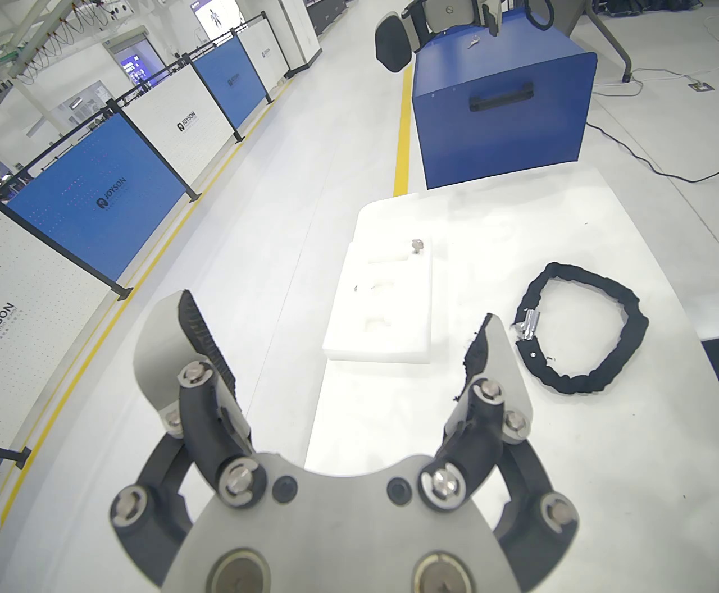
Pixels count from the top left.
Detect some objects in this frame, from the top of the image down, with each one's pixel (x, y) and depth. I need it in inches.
1. wall display screen: [216, 17], 178.9 in
2. white partition panel: [258, 40], 175.0 in
3. blue partition panel: [227, 70], 150.3 in
4. blue metal box: [485, 105], 24.3 in
5. white partition panel: [178, 115], 122.1 in
6. blue partition panel: [102, 200], 93.0 in
7. white foam block: [381, 310], 21.3 in
8. small metal part: [528, 327], 16.5 in

